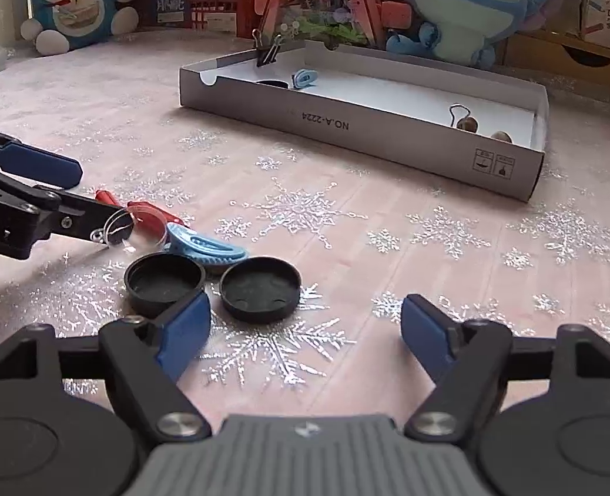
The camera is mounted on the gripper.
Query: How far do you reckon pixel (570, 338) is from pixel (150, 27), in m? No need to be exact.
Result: 0.83 m
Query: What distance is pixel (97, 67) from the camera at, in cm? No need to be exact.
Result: 50 cm
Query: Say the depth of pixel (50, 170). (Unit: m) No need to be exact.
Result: 0.23 m
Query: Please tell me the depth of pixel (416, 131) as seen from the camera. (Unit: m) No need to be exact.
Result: 0.27 m
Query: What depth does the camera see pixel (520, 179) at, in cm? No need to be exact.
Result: 25 cm
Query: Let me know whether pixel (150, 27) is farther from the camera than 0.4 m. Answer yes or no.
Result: Yes
